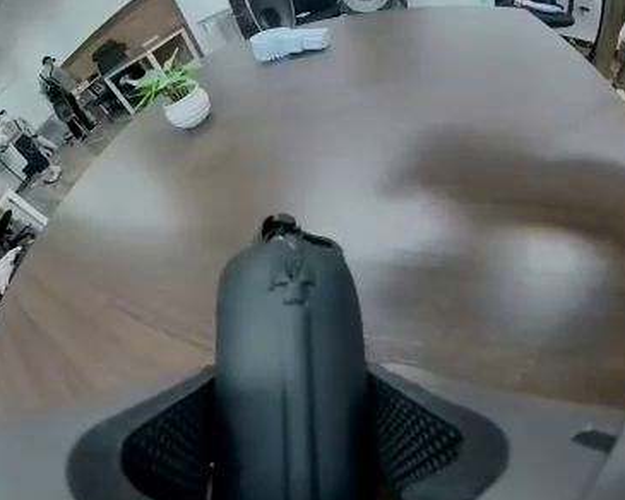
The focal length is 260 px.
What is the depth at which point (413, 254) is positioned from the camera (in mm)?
146

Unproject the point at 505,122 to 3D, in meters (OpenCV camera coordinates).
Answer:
(0.168, -0.108, 0.182)

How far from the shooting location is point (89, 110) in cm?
371.5

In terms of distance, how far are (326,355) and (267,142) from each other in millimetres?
221

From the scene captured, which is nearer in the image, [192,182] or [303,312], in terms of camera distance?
[303,312]

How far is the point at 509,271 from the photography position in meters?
0.127

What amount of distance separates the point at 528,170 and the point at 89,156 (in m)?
4.500

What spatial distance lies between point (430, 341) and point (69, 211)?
504 millimetres

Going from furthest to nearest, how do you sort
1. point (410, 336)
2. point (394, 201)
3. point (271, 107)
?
1. point (271, 107)
2. point (394, 201)
3. point (410, 336)

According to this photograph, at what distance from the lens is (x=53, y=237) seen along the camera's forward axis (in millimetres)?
287

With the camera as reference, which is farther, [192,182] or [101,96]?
[101,96]

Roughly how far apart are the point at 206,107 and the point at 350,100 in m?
0.194

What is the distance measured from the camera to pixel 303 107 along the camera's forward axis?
26.0 cm

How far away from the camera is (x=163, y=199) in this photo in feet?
0.775

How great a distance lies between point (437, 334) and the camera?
0.395 feet

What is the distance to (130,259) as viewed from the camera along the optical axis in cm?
20.1

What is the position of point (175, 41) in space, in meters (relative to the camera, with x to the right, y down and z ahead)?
(-1.882, -2.948, 2.712)

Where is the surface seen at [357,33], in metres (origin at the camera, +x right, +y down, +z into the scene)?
(0.085, -0.377, 0.368)

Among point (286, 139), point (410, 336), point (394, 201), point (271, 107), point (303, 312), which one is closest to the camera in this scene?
point (303, 312)

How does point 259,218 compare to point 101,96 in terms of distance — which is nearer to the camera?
point 259,218

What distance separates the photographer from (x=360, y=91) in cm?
25.1

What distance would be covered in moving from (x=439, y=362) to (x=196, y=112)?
365 millimetres
